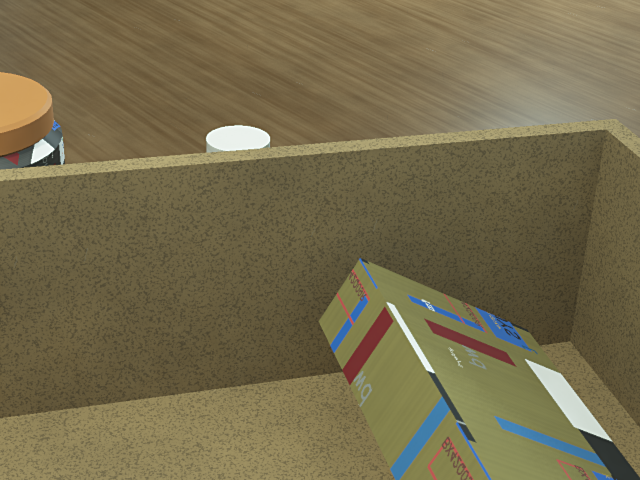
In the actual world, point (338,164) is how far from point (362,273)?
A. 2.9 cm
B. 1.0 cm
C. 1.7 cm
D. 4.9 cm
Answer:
D. 4.9 cm
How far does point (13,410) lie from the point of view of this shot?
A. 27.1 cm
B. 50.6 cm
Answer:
B. 50.6 cm
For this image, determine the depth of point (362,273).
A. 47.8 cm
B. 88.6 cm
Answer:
A. 47.8 cm
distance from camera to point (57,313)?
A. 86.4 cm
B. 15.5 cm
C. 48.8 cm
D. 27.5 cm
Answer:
C. 48.8 cm
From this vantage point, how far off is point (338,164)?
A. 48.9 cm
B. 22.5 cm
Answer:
A. 48.9 cm
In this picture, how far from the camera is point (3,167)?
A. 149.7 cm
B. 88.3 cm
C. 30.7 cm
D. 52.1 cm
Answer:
D. 52.1 cm
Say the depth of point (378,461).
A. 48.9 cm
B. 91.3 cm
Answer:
A. 48.9 cm
